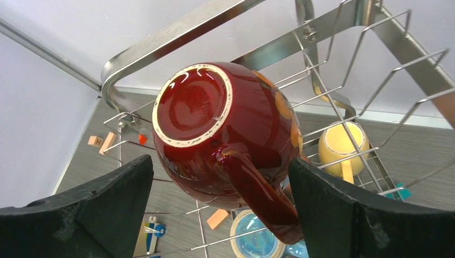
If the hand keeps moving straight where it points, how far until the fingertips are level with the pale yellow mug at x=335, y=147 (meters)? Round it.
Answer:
0.12 meters.
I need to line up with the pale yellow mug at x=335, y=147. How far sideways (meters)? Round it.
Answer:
0.17 meters to the right.
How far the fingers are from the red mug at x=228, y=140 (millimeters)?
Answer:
29 millimeters.
